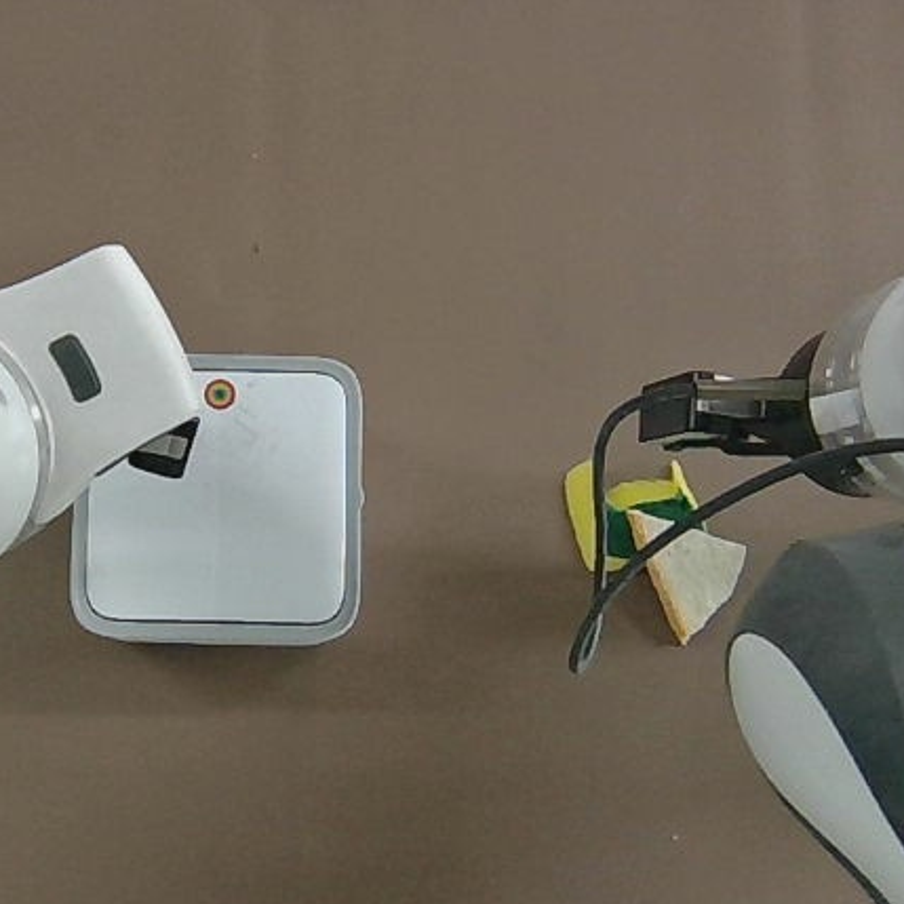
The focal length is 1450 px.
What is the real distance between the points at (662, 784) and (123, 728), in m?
0.32
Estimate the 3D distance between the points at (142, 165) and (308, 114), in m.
0.11
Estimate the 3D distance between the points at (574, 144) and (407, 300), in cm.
15.2
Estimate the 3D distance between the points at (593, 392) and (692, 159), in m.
0.17
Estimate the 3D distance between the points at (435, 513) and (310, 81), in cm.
28.9
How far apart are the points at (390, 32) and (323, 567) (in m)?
0.38
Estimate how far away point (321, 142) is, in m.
0.92
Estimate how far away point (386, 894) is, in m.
0.85
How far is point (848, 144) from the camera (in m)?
0.92
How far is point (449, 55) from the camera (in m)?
0.93
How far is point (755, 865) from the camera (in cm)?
85.4
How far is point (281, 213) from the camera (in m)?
0.90
